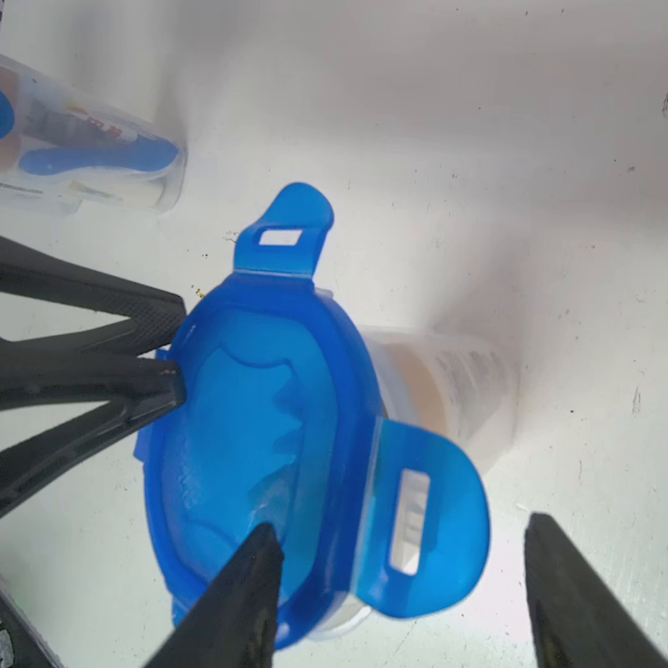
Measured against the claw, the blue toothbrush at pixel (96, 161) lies left.
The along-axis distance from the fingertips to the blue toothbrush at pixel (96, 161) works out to 0.250 metres.
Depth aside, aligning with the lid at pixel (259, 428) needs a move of 0.033 metres left and 0.006 metres up.
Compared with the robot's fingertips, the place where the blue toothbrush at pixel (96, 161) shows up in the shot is higher.
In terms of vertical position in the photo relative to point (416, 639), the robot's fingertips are further up.
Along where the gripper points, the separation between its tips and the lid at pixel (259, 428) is 0.027 metres.
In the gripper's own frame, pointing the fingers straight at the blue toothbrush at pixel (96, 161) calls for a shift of 0.201 metres left and 0.031 metres up.
